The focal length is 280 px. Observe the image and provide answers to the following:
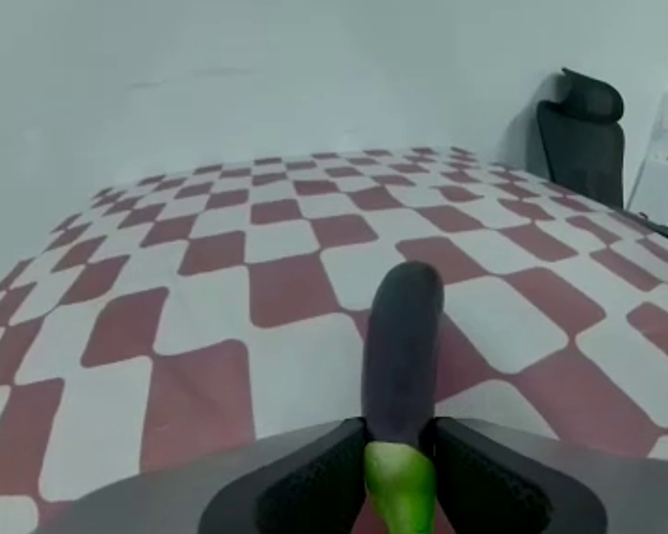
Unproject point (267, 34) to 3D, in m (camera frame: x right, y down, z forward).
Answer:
(-0.167, -0.497, 0.522)

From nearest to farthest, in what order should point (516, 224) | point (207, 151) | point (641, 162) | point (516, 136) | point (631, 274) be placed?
point (631, 274), point (516, 224), point (207, 151), point (516, 136), point (641, 162)

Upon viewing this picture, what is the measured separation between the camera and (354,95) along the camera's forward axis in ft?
2.069

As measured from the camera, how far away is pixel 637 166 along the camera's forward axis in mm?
993

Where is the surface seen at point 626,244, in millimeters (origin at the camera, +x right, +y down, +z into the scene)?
(383, -35, 248)

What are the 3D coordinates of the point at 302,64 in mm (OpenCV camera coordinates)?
(-89, -454, 571)

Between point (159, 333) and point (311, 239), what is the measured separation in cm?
16.3

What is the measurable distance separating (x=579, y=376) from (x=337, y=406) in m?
0.145

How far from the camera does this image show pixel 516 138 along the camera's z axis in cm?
77.4

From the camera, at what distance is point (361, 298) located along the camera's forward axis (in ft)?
0.674

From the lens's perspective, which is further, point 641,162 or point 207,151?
point 641,162

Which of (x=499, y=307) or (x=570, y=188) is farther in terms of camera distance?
(x=570, y=188)

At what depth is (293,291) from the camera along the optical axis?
220 millimetres

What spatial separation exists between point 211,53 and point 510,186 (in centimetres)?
67.4

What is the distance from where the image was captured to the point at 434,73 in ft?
2.053

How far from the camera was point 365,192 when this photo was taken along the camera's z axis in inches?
16.31

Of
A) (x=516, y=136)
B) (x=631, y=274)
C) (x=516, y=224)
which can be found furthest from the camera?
(x=516, y=136)

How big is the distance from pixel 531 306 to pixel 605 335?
0.205ft

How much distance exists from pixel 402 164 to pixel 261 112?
345mm

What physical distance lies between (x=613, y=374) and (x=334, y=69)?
0.735m

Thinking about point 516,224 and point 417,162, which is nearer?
point 516,224

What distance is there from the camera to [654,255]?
0.725 ft

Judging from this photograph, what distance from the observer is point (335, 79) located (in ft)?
1.976
